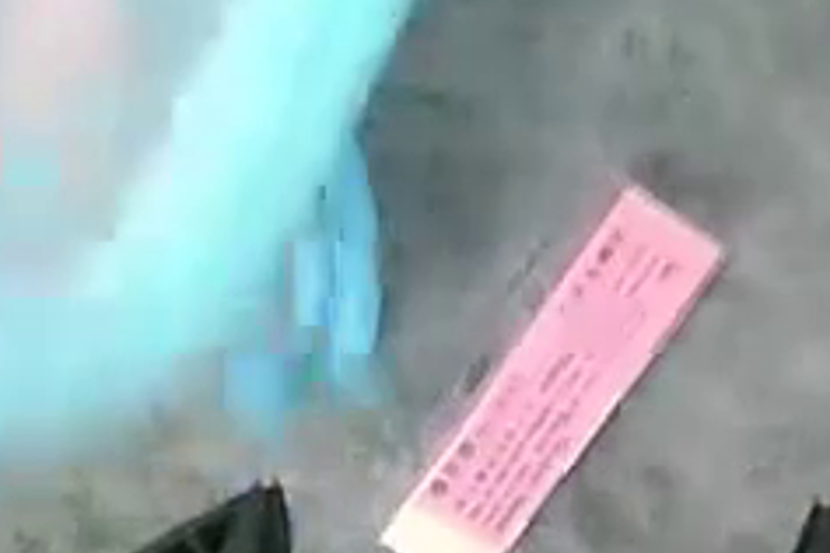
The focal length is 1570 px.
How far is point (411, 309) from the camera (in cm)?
22.1
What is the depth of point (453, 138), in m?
0.215
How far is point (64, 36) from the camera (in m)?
0.209
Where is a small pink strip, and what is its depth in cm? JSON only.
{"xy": [551, 390], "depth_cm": 21.0}
